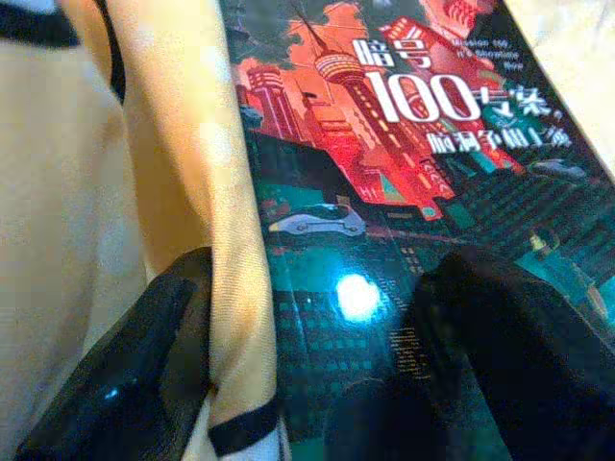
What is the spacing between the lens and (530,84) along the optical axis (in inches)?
6.30

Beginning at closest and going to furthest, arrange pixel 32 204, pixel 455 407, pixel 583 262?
pixel 32 204 → pixel 455 407 → pixel 583 262

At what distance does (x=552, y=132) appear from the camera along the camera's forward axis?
148 millimetres

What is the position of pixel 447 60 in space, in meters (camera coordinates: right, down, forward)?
(0.054, -0.068, 0.156)

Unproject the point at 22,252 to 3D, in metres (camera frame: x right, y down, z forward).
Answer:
(-0.050, 0.004, 0.066)

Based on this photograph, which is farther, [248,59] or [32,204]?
[248,59]

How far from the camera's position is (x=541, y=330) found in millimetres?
62

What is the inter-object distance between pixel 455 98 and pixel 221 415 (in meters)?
0.132

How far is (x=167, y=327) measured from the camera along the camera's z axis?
0.065m

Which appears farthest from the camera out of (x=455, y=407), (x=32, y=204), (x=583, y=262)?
(x=583, y=262)

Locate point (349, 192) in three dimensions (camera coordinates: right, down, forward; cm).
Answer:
(1.1, -1.1, 11.7)

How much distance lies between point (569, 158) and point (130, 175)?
0.486 feet

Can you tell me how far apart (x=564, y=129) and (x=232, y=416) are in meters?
0.155

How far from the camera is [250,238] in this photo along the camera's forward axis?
3.49 inches

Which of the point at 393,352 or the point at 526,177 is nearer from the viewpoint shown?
the point at 393,352

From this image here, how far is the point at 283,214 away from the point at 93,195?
47 millimetres

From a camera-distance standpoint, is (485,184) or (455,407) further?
(485,184)

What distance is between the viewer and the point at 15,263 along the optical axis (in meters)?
0.066

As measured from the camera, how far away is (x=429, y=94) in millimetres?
143

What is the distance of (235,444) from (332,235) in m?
0.057

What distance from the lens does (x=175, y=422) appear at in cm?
6.6

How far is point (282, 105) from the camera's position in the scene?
127mm

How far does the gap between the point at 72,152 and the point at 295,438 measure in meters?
0.078
